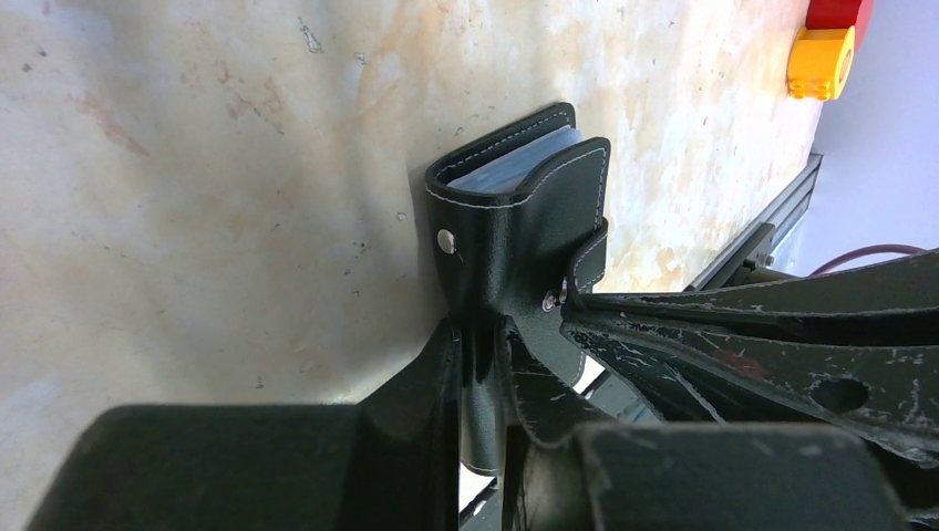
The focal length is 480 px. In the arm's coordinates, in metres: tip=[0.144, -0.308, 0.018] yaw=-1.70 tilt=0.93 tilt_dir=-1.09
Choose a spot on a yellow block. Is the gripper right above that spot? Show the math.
Yellow block: pixel (823, 47)
Spot straight below the gripper: (456, 318)
Error right in the picture ≈ 0.354 m
Error up in the picture ≈ 0.092 m
Picture right, in the arm's axes = (cos(yaw), sin(yaw)) = (cos(-1.70), sin(-1.70)) = (-0.129, -0.992)
Picture up, in the arm's axes = (-sin(yaw), cos(yaw)) = (0.992, -0.129)
Move = error right * picture right + error up * picture up = 0.354 * (-0.129, -0.992) + 0.092 * (0.992, -0.129) = (0.046, -0.363) m
Goal = tip + move = (0.144, -0.308) + (0.046, -0.363) = (0.190, -0.671) m
Distance to move = sqrt(0.046^2 + (-0.363)^2) = 0.366 m
Lined up (within 0.02 m)? 0.366 >= 0.02, so no
